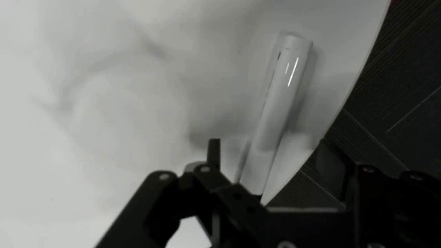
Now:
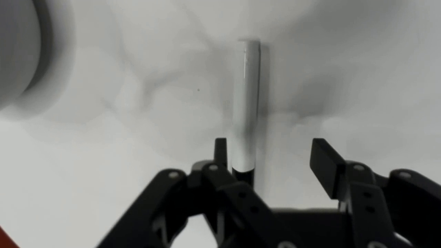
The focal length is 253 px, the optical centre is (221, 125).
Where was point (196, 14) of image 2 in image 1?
out of view
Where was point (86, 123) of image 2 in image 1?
out of view
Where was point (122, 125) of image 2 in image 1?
out of view
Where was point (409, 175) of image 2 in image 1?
on the gripper
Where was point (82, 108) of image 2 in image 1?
out of view
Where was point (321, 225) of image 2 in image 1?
on the gripper
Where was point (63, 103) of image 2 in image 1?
out of view
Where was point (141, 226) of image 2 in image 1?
on the gripper
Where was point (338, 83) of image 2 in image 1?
out of view
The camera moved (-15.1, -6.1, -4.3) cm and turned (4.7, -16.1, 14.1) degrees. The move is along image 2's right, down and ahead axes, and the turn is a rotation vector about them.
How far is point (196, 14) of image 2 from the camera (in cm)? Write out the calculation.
Same point in image 1: out of view, so can't triangulate
Depth by eye ≈ 19.8 cm
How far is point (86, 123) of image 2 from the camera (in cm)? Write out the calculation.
Same point in image 1: out of view, so can't triangulate
Depth by eye ≈ 25.3 cm
